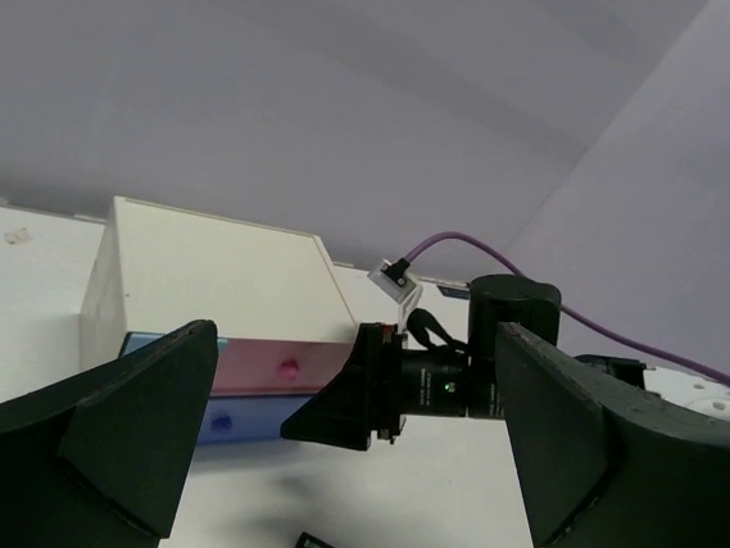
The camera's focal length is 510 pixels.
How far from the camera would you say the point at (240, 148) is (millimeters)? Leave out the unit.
718
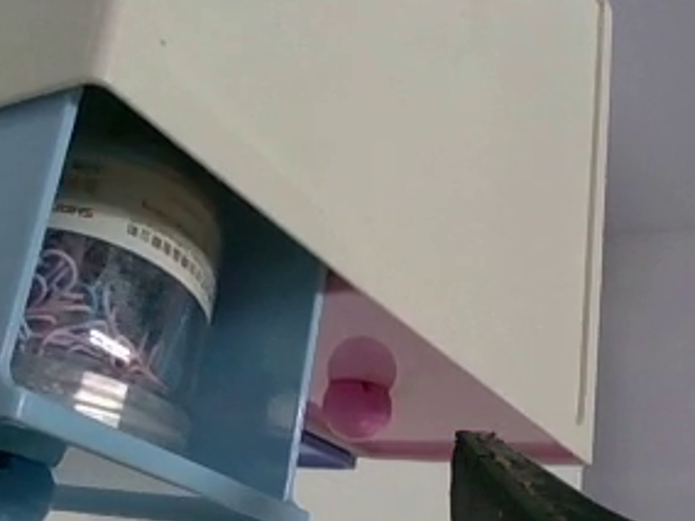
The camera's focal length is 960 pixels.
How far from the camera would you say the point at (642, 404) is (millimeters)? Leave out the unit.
901
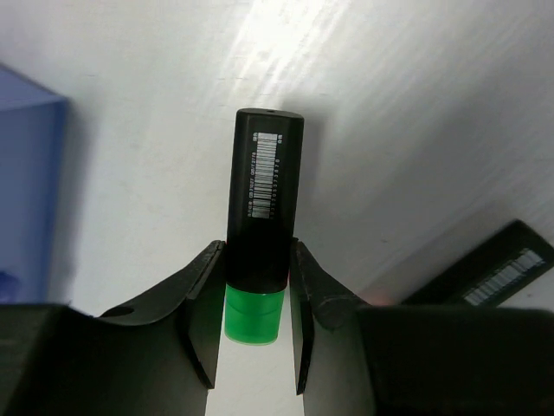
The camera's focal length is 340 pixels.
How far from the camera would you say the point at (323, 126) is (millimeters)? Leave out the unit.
143
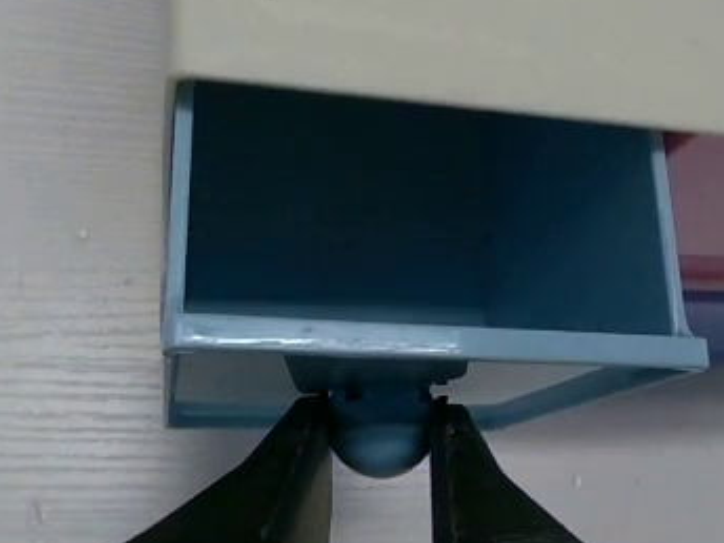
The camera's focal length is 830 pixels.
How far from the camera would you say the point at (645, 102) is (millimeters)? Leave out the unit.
125
